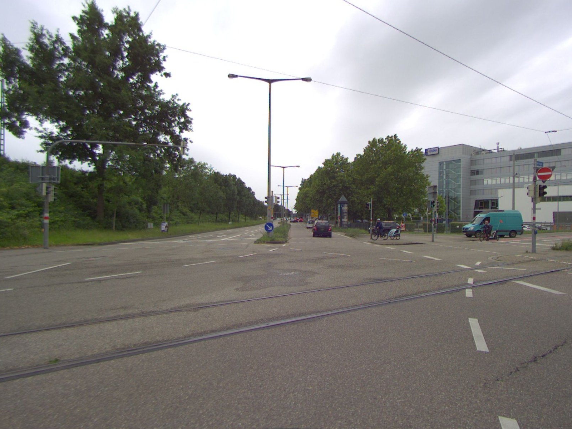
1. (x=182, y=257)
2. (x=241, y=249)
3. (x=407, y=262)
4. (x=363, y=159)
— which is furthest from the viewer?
(x=363, y=159)

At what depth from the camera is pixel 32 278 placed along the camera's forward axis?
323 inches

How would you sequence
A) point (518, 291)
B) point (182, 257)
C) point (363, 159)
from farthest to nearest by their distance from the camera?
point (363, 159)
point (182, 257)
point (518, 291)

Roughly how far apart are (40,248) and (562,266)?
2040cm

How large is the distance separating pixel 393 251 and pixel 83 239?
17795 millimetres

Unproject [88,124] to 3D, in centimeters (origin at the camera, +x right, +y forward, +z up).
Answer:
(-1610, 2904, 700)

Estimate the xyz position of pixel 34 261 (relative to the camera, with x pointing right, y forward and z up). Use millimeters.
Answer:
(-7943, 11267, -1435)

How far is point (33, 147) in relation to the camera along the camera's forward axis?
118 ft

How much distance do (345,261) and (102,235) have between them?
68.1ft

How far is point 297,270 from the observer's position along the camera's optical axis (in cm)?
923

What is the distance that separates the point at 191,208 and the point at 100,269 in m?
70.3

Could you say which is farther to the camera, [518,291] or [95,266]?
[95,266]

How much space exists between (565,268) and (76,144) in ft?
121

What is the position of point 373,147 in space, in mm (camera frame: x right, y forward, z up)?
(15236, 61272, 11279)

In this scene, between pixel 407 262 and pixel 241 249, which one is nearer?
pixel 407 262

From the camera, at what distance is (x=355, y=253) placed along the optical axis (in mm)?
13419

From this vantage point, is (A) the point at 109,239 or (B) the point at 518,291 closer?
(B) the point at 518,291

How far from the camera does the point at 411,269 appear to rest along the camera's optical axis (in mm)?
9573

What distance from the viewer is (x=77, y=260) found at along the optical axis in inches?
445

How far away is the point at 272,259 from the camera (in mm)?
11468

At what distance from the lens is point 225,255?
42.2ft

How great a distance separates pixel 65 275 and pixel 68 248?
28.8 feet

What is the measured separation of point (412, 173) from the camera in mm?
56403
